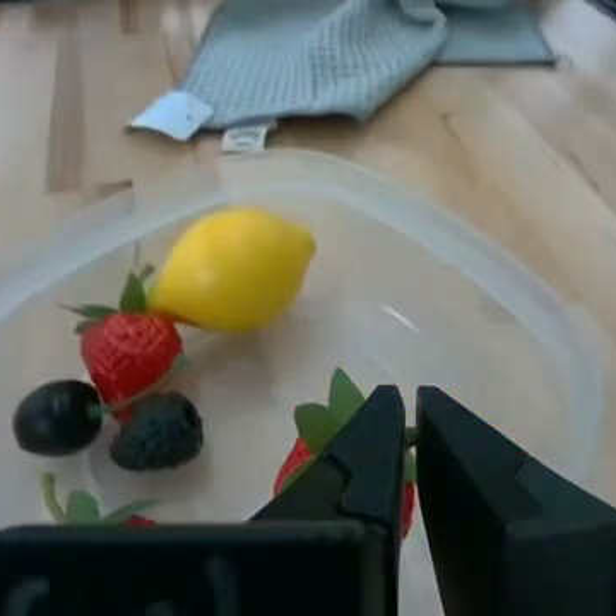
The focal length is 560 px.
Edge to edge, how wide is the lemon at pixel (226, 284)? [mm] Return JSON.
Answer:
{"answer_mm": 49}
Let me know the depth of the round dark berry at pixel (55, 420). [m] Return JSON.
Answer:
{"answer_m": 0.172}
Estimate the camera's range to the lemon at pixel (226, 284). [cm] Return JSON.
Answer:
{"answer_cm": 20.5}
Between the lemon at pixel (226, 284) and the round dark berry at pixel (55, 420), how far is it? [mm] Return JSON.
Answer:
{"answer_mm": 72}
